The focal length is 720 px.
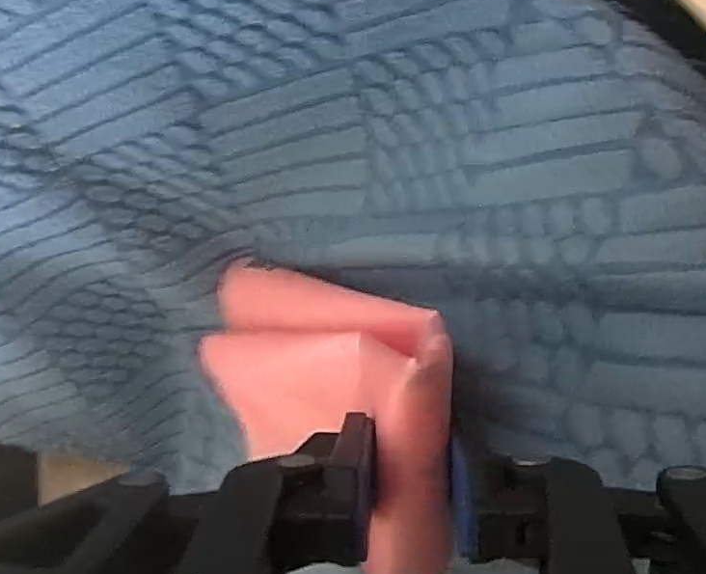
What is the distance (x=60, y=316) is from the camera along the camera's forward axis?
0.319 meters

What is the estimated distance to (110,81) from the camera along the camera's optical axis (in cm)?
23.1

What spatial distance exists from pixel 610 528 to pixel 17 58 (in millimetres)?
228

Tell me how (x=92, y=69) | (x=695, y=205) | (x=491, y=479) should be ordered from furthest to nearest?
(x=92, y=69), (x=695, y=205), (x=491, y=479)

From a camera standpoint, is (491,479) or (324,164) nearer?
(491,479)

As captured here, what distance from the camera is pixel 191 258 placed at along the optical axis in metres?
0.304

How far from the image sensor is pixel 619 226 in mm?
163

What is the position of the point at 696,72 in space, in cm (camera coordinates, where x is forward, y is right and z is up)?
(16.1, 8.7, 5.4)

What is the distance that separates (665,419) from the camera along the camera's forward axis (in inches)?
5.64

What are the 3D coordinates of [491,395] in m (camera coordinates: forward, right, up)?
(0.190, 0.037, -0.029)

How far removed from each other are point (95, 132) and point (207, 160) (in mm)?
44

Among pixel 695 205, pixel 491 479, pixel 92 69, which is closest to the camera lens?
pixel 491 479

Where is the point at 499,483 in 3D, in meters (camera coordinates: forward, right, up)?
(0.098, 0.021, -0.028)

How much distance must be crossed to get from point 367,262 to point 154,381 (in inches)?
6.62

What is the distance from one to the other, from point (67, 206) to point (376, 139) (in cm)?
12.7

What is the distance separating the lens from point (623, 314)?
158mm

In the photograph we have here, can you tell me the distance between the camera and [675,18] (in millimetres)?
169

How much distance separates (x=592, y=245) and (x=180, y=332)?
0.223 meters

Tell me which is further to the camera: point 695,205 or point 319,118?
point 319,118

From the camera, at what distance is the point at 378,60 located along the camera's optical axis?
23.0cm

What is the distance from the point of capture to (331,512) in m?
0.091

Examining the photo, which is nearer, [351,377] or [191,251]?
[351,377]

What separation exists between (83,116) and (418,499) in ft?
0.604
